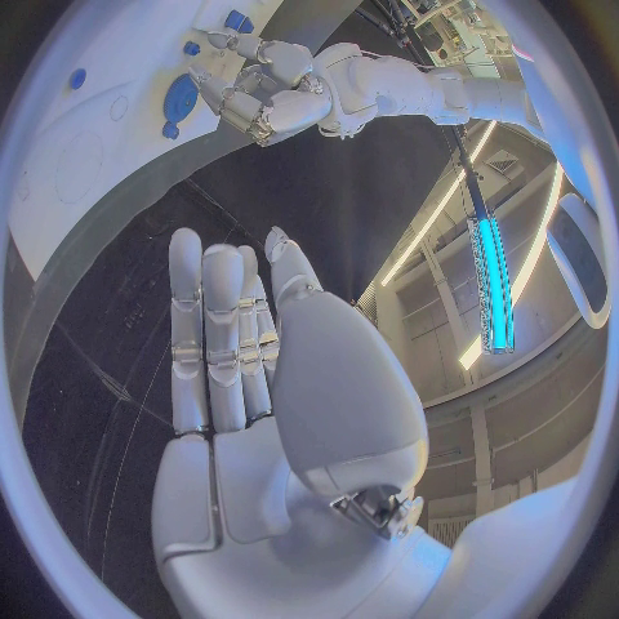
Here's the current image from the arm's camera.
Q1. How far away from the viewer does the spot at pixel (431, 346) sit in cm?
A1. 204.4

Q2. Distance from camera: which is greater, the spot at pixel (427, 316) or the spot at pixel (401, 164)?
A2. spot at pixel (427, 316)

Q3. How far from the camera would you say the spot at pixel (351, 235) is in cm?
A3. 104.2

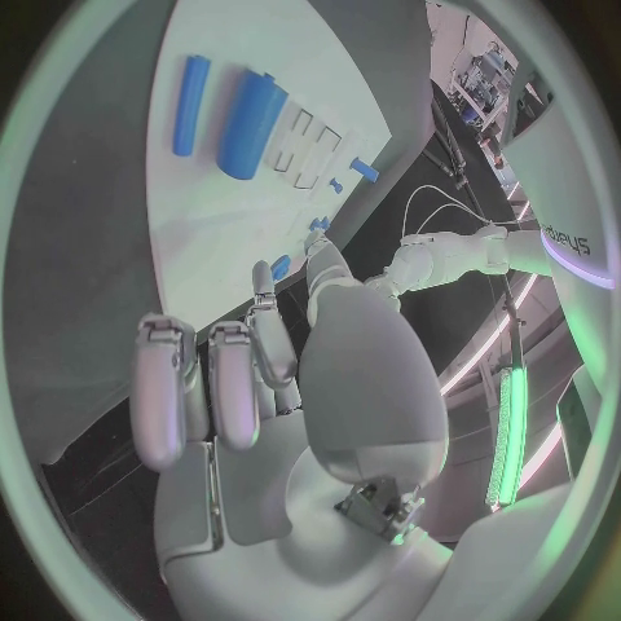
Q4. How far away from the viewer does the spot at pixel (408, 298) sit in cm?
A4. 95.2

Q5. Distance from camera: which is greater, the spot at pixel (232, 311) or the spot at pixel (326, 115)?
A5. spot at pixel (232, 311)

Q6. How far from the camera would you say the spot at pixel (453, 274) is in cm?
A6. 35.6

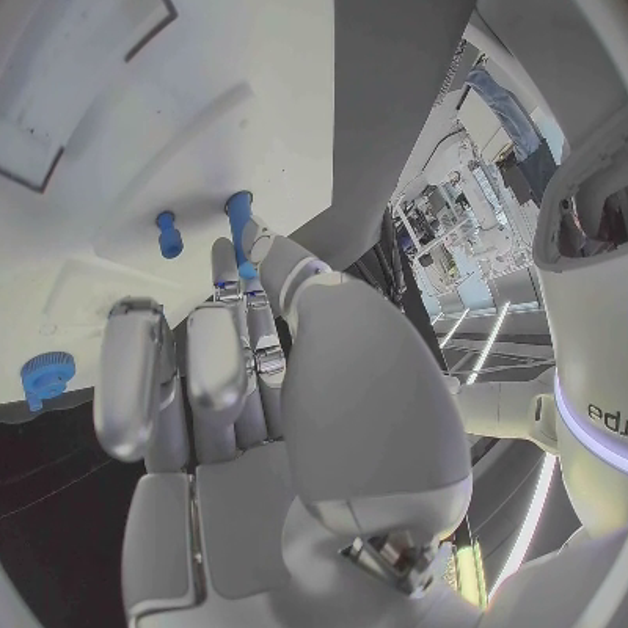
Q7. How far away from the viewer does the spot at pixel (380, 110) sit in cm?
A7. 14.2

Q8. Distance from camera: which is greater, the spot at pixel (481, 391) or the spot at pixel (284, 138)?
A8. spot at pixel (481, 391)

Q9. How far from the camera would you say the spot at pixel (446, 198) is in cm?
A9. 296.6

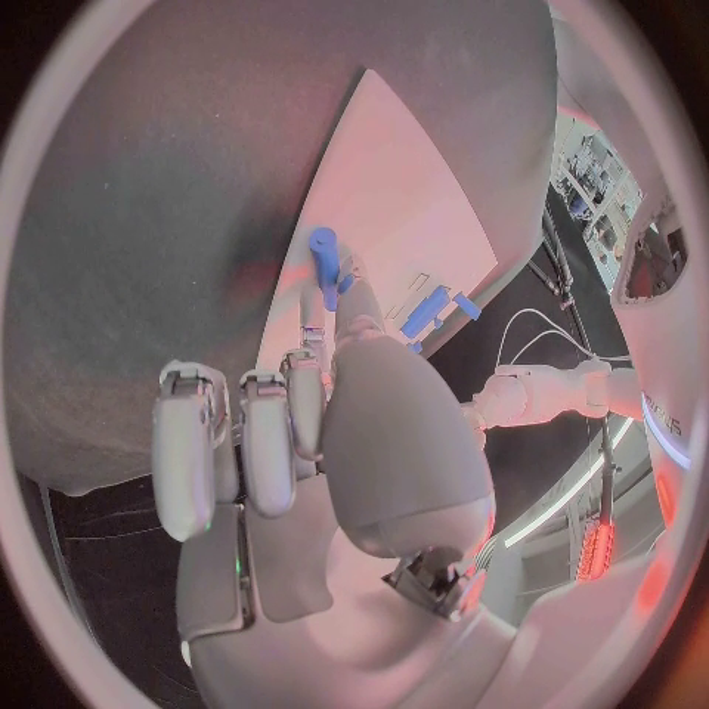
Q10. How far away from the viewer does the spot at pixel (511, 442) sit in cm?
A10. 80.2

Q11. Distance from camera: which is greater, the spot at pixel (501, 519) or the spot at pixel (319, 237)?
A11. spot at pixel (501, 519)

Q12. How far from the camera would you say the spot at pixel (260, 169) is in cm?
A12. 6.1

